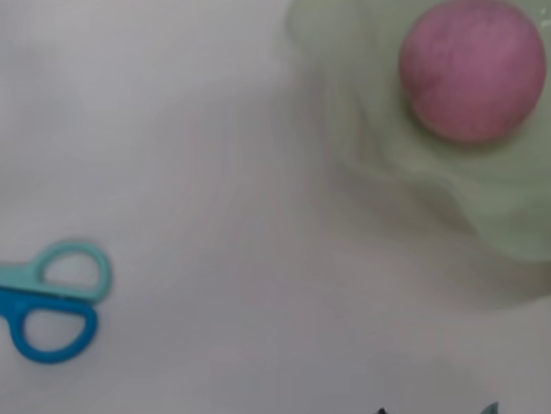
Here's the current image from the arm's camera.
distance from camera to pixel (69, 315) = 0.266 m.
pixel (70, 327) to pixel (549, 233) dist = 0.198 m.
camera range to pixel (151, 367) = 0.255 m.
